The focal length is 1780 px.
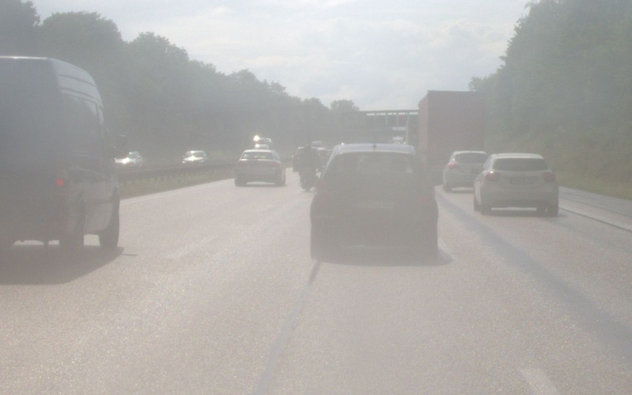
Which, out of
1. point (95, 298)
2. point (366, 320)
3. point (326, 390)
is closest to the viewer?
point (326, 390)

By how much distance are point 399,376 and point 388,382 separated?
9.2 inches

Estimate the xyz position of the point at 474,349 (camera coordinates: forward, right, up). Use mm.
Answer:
(13083, 1164, -1109)

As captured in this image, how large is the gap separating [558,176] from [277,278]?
20.4 meters

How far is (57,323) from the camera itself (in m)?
15.3

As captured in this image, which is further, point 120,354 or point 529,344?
point 529,344

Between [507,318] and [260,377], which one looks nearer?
[260,377]

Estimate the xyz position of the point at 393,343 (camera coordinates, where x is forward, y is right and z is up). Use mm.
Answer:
(13763, 602, -1122)

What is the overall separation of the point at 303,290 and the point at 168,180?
43.5 metres

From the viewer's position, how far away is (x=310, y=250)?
2552cm

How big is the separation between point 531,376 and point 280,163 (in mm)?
58803

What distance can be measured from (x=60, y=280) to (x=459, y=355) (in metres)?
7.82

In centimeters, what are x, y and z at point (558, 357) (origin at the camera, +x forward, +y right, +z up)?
(1293, 176, -116)

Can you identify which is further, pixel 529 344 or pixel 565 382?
pixel 529 344

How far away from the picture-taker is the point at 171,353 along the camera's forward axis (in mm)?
13075

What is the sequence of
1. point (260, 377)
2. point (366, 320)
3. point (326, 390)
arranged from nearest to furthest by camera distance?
point (326, 390) < point (260, 377) < point (366, 320)

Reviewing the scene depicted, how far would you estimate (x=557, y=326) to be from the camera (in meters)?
15.4

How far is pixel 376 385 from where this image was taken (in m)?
11.5

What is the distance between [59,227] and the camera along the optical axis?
2132 centimetres

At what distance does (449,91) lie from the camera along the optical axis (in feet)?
261

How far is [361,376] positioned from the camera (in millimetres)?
11840

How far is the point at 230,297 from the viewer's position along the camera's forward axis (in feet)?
59.2

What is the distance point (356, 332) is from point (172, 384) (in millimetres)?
3519
